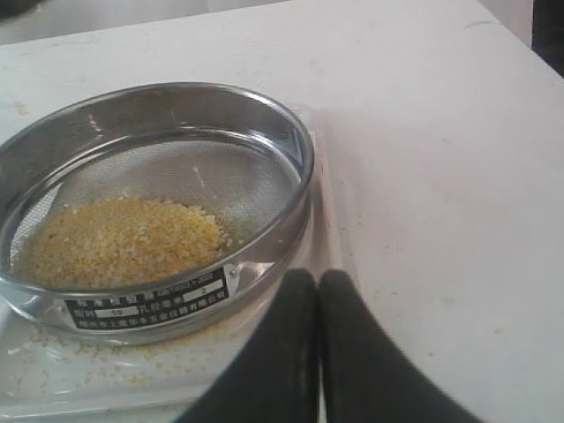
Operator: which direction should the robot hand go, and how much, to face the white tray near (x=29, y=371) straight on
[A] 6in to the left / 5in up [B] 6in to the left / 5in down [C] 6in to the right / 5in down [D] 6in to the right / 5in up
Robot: B
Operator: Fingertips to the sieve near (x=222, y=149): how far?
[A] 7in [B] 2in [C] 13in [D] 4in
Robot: C
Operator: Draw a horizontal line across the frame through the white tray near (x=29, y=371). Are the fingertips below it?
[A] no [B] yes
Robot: A
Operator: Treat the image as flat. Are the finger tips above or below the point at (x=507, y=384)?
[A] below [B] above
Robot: B
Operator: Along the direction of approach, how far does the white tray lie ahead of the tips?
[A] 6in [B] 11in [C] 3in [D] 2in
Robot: A
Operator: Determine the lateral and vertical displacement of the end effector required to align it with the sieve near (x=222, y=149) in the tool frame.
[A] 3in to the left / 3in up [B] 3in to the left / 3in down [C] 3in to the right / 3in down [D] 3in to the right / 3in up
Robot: B
